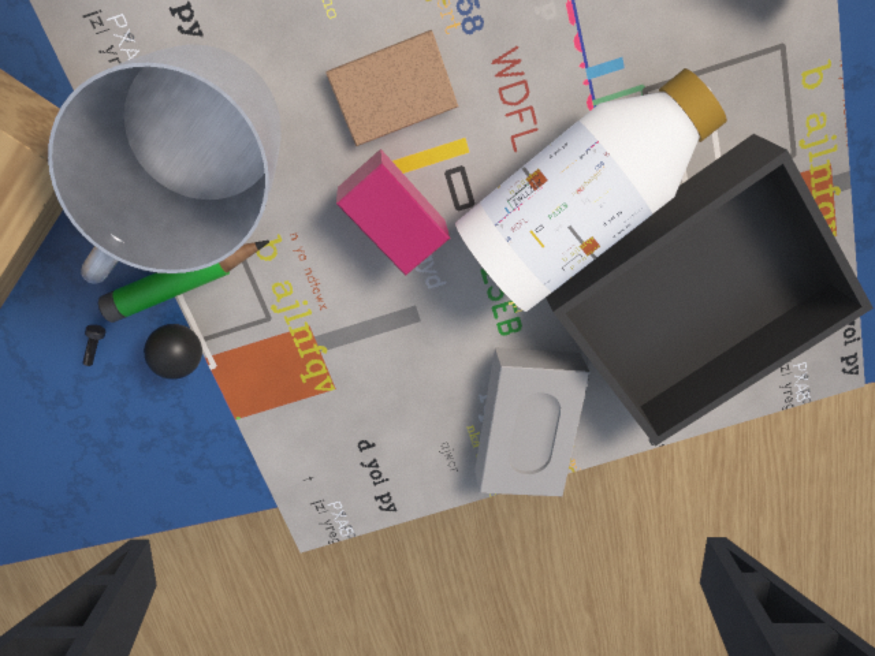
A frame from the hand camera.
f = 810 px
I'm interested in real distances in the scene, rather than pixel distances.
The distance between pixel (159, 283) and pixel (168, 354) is 1.3 inches.
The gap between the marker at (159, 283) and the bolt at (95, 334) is 0.4 inches.
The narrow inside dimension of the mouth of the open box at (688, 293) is 3.6 inches.
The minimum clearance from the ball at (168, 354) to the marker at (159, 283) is 0.4 inches.
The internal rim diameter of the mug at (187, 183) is 2.9 inches.
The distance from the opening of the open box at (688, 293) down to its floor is 1.2 inches.
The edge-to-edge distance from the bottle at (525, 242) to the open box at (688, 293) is 0.3 inches.
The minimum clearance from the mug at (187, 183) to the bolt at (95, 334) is 2.3 inches.
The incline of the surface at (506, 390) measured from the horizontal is 0°.
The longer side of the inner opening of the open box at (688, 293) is 4.6 inches.
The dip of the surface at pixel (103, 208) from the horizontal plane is 89°.
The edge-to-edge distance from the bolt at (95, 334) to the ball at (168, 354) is 0.9 inches.
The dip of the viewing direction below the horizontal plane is 64°.
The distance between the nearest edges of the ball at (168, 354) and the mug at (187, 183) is 1.8 inches.
